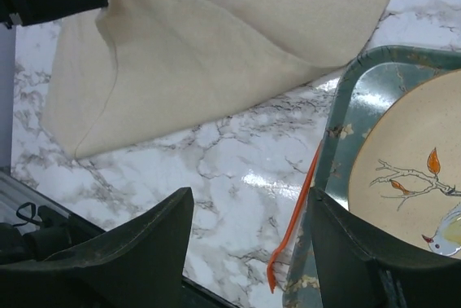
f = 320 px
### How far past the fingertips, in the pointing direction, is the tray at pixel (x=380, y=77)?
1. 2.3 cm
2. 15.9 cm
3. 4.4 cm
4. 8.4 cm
2. 15.9 cm

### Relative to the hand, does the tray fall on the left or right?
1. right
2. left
1. right

